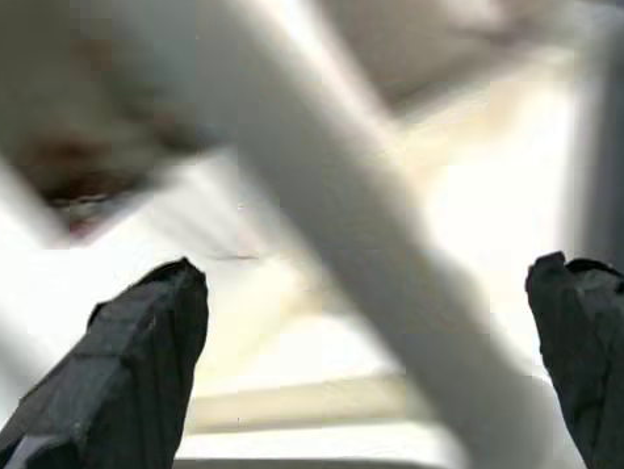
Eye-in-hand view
How far from the camera would you say the surface at (551,334) is?
Close to 8.9 cm.

Please tell me the depth of the surface at (171,419) as seen from the camera.
The camera is 8.3 cm from the surface at (171,419).

Estimate depth: the surface at (114,407).
Maybe 6.6 cm.

